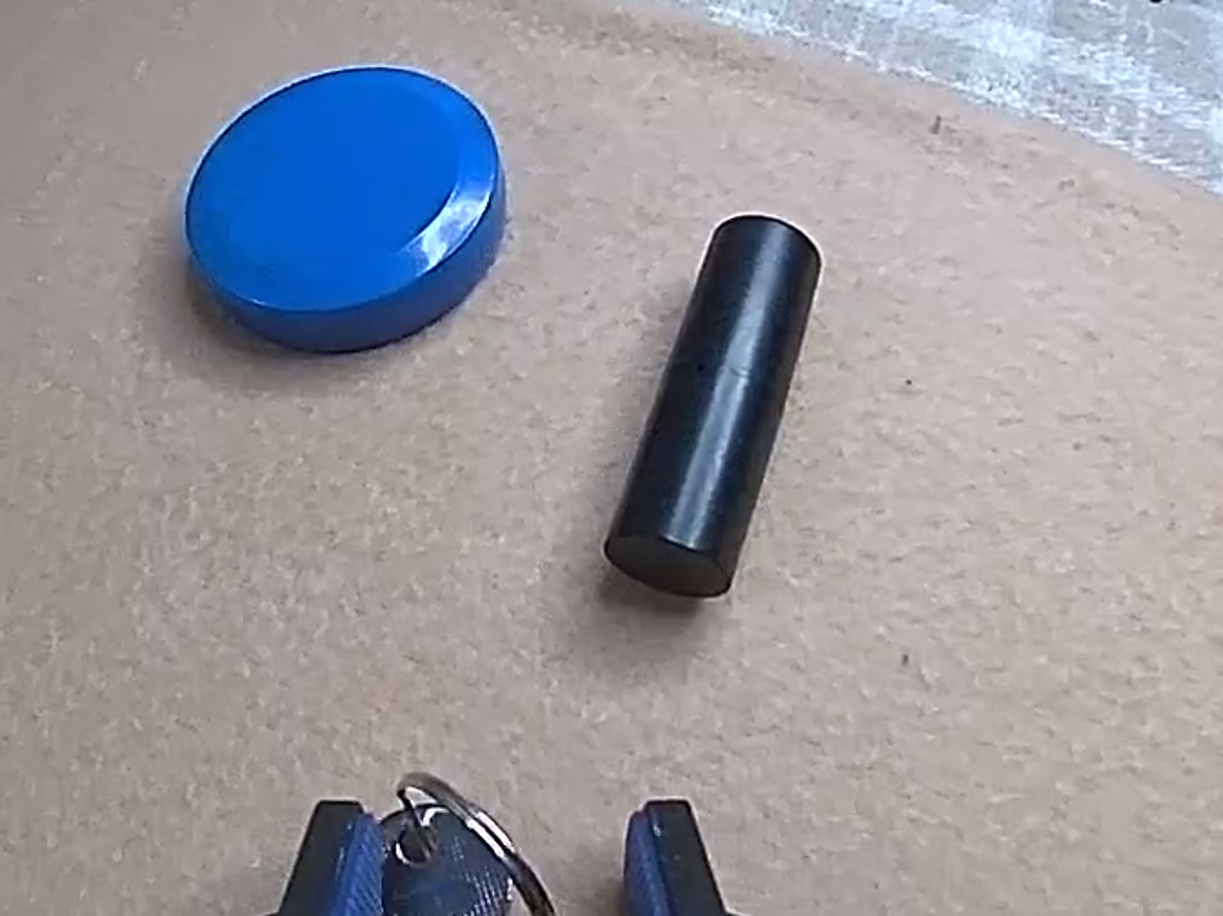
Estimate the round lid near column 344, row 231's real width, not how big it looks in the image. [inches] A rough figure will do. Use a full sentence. Width-wise, the round lid near column 344, row 231 comes in at 2 inches.
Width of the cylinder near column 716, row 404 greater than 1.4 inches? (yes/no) no
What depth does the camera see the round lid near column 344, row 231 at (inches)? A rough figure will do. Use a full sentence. The round lid near column 344, row 231 lies at roughly 6 inches from the camera.
